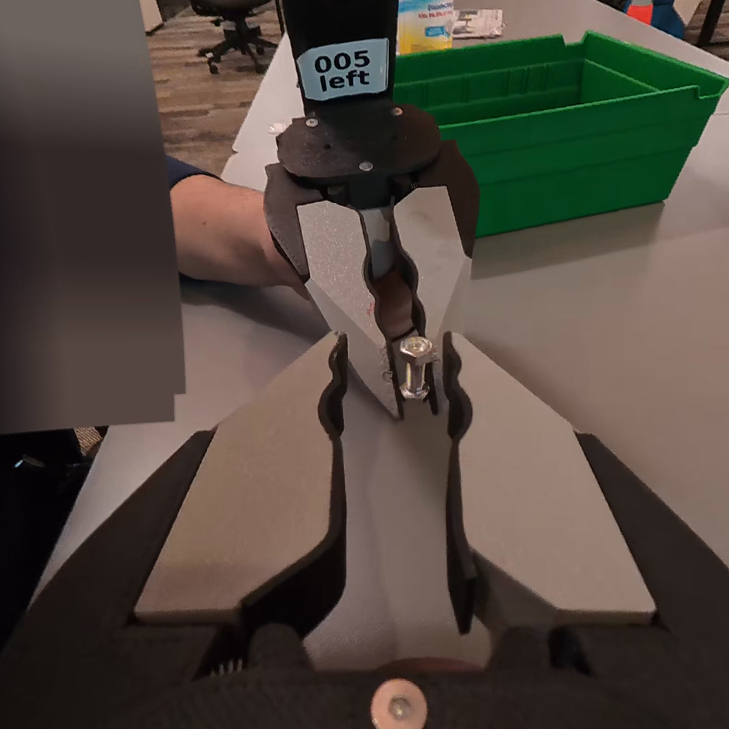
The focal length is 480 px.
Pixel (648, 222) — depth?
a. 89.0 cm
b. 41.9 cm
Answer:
b. 41.9 cm
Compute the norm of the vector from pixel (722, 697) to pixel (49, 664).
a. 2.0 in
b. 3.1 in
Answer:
b. 3.1 in
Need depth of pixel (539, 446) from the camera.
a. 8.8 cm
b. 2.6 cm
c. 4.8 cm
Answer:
a. 8.8 cm
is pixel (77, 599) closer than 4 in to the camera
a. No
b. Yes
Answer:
b. Yes
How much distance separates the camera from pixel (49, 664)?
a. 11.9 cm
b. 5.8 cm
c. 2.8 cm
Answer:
b. 5.8 cm
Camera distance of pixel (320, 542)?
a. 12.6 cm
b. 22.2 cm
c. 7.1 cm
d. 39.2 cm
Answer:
c. 7.1 cm
